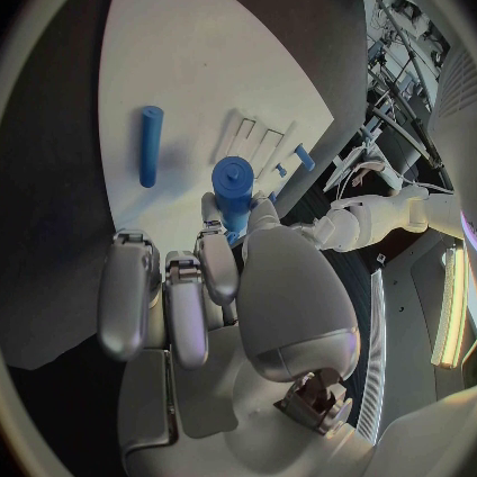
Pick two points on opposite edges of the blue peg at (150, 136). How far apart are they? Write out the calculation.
Actual size ≈ 4.9 cm
Edges: (148, 187), (152, 106)
Apparent size = √((152 - 148)² + (187 - 106)²) = 81 px
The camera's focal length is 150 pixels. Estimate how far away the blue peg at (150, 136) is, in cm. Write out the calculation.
Depth = focal length × actual size / apparent size = 150 × 4.9 / 81 = 9.1 cm
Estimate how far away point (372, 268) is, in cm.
244.8
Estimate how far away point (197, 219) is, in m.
0.230
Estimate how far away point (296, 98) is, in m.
0.155
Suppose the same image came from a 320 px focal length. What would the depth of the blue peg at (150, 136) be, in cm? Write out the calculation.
Depth = focal length × actual size / apparent size = 320 × 4.9 / 81 = 19.4 cm
